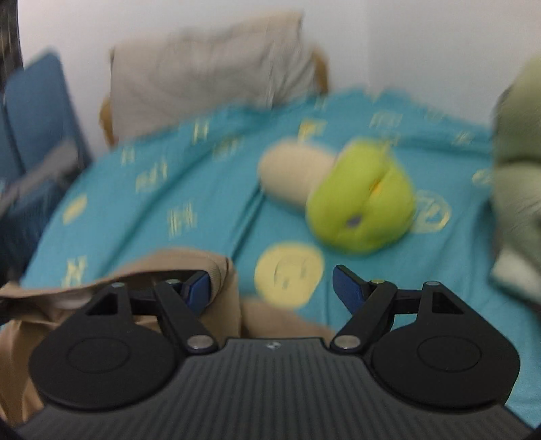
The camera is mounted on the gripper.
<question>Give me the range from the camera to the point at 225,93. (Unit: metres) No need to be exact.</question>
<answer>0.65 m from the camera.</answer>
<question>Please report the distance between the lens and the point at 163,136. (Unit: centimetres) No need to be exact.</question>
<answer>Approximately 57 cm.</answer>
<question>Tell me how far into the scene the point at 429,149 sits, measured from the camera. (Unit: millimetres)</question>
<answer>The camera is 387 mm from the point at 429,149.</answer>
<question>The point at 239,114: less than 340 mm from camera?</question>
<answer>no</answer>
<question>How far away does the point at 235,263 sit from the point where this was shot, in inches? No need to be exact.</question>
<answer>About 9 in from the camera.</answer>
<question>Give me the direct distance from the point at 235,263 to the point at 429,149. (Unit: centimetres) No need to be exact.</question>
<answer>approx 39 cm</answer>
